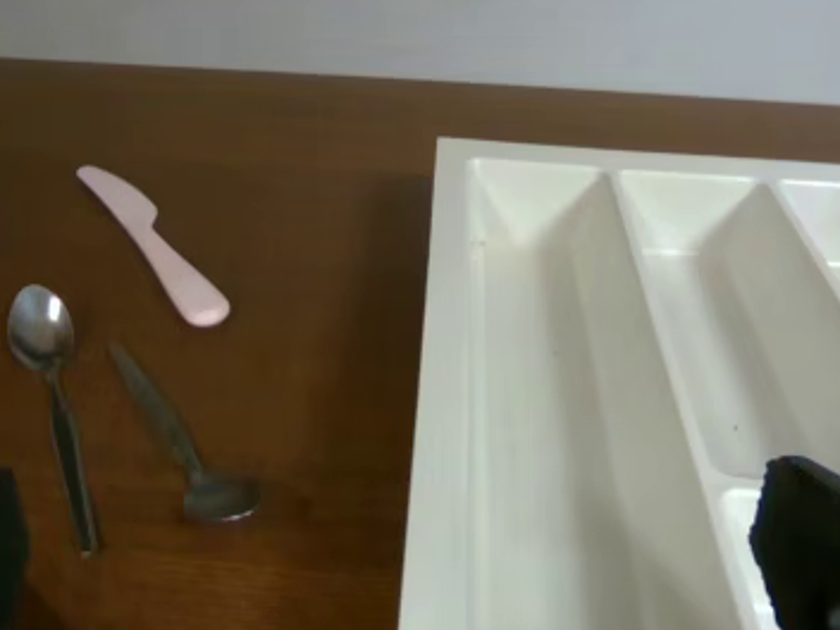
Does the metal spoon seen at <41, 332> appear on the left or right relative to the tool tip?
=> left
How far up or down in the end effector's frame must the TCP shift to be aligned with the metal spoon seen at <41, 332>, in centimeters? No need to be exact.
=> down 12
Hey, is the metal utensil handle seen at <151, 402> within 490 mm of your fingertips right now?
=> Yes.
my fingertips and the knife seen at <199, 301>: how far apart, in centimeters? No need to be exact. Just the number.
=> 30
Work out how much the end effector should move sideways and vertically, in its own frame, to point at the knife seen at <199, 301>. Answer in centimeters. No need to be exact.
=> left 10 and down 13
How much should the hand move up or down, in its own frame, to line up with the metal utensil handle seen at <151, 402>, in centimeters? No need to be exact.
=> down 14
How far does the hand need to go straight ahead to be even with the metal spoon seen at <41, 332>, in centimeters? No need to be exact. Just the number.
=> 22
